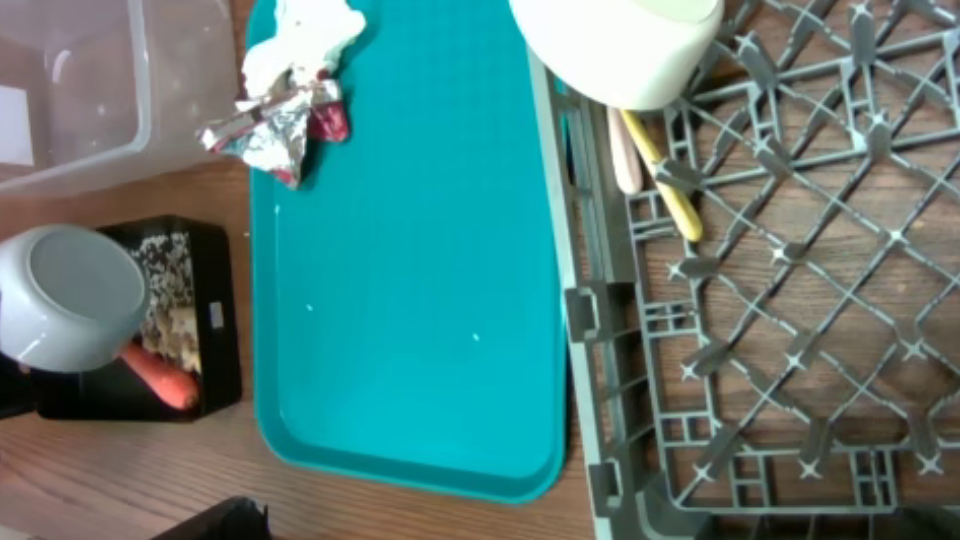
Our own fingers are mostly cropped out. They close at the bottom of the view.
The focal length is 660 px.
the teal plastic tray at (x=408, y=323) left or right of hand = left
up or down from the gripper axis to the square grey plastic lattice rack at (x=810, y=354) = down
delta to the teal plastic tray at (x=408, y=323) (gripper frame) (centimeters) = 13.5 left / 16.7 down / 39.1 forward
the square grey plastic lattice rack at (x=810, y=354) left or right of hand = right
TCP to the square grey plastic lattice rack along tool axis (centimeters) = 26.8
